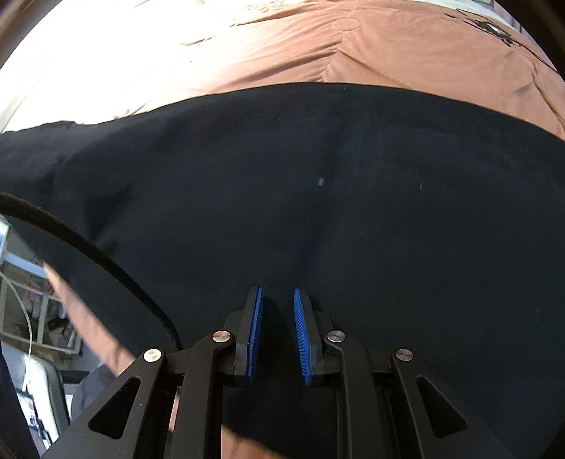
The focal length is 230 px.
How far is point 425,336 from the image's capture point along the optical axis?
0.309 ft

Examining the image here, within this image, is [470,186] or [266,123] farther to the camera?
[266,123]

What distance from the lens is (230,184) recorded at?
15.3cm

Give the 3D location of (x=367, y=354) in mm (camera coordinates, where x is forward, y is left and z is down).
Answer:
(70, -31, 45)

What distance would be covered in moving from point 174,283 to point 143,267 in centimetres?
3.4

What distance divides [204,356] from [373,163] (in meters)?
0.14

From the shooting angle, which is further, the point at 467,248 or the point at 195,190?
the point at 195,190

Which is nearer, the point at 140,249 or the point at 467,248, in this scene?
the point at 467,248

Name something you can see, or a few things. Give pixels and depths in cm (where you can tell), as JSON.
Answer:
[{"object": "bedspread", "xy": [428, 48]}, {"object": "pants", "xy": [317, 207], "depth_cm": 13.3}]

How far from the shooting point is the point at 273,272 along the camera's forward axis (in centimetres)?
12.5

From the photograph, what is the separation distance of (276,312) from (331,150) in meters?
0.11

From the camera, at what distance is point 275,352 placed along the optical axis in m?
0.11

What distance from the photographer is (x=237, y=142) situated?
164 millimetres

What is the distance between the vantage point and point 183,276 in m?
0.13

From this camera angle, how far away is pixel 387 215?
0.12 meters

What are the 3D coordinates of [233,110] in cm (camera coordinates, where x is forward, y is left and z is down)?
(17.4, 4.1, -10.1)

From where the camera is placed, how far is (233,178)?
0.15m

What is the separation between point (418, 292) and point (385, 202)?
0.06 m
